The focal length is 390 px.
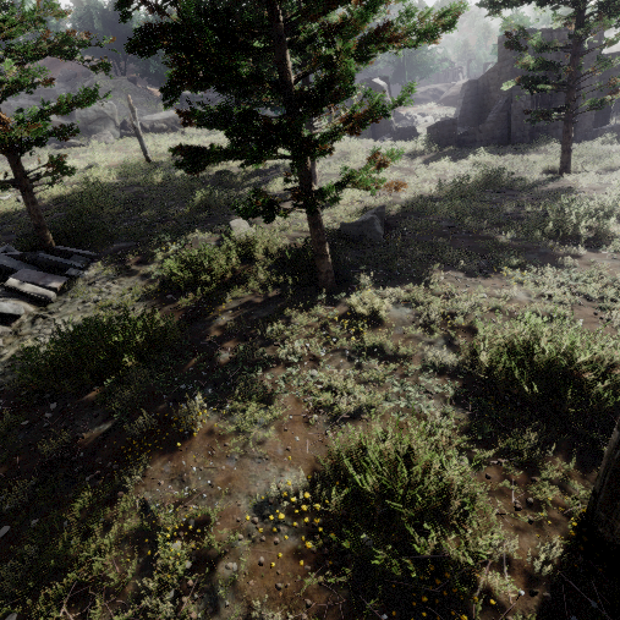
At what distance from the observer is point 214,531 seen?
13.5 ft

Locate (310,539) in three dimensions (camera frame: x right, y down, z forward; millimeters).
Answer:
(-5, 2241, 3954)

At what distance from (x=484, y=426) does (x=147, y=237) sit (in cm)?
1072

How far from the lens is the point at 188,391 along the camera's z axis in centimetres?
588

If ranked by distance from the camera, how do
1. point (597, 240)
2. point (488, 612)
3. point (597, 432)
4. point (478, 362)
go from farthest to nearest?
point (597, 240) > point (478, 362) > point (597, 432) > point (488, 612)

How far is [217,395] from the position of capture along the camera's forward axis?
5.73m

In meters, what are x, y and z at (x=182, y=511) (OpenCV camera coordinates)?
(-1.39, 2.18, 4.34)

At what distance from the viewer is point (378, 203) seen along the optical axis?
1435 cm

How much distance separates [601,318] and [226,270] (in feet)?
24.2

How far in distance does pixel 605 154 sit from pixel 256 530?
22406 millimetres

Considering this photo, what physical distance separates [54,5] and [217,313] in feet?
26.3

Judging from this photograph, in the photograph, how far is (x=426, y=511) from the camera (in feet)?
13.0

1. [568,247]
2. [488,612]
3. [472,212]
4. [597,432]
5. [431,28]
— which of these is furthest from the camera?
[472,212]

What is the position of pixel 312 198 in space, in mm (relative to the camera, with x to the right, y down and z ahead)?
(37, -1980, 6809)

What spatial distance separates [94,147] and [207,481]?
36.8m

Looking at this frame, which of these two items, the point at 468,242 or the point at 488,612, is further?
the point at 468,242

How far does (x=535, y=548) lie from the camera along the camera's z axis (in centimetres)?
390

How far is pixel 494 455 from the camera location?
4781 millimetres

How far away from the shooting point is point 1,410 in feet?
20.7

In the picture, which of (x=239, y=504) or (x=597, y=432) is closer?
(x=239, y=504)

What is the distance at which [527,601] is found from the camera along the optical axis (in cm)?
352

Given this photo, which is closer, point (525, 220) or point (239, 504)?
point (239, 504)

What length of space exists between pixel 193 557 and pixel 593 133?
31.7 metres
